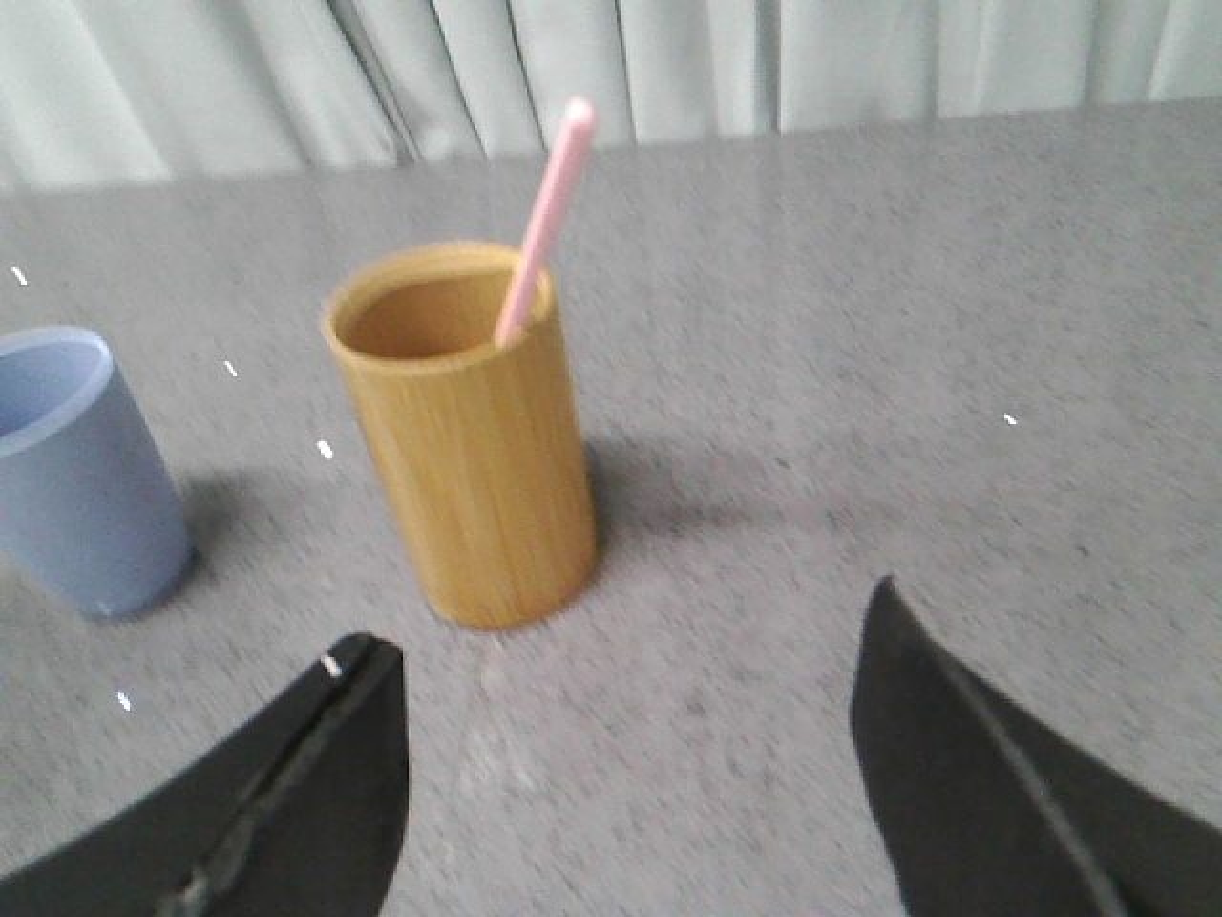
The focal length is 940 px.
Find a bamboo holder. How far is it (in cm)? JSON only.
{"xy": [468, 432], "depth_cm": 31.7}
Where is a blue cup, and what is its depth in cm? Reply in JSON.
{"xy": [79, 469], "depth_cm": 36.1}
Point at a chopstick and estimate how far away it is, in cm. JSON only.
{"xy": [541, 220], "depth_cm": 27.6}
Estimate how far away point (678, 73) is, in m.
0.693
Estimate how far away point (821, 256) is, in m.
0.572
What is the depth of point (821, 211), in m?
0.614
